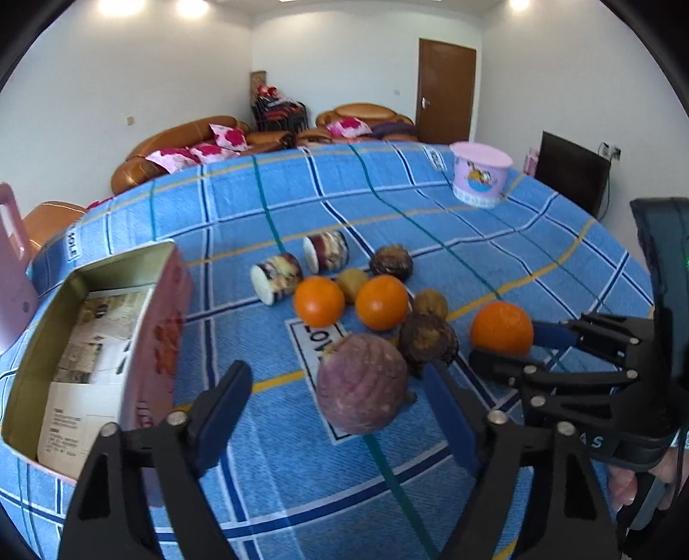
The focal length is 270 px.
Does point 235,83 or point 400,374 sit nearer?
point 400,374

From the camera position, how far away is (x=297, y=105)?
313.7cm

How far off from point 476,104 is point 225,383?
459.7cm

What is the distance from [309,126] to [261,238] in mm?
4210

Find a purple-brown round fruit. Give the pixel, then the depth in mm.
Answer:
(361, 384), 104 mm

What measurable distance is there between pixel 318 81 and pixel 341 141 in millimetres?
1596

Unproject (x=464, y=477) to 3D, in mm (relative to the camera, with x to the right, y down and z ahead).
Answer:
(67, 96, 102)

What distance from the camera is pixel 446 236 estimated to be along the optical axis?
0.903ft

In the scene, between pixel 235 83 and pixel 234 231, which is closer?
pixel 234 231

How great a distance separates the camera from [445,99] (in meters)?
2.923

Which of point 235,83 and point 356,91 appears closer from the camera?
point 235,83

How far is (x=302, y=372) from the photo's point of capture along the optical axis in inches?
6.11

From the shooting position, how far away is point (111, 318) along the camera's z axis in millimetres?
182

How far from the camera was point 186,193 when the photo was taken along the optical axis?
11.56 inches

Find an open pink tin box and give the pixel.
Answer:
[94,345]

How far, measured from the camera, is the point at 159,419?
0.112 meters

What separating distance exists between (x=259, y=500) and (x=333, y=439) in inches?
2.03

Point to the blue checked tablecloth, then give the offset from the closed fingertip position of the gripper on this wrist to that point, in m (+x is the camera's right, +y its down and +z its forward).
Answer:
[387, 207], offset (0.068, -0.150, 0.200)

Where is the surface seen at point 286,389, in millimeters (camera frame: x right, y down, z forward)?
(-29, 55, 146)

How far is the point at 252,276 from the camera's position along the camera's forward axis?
19.9 cm
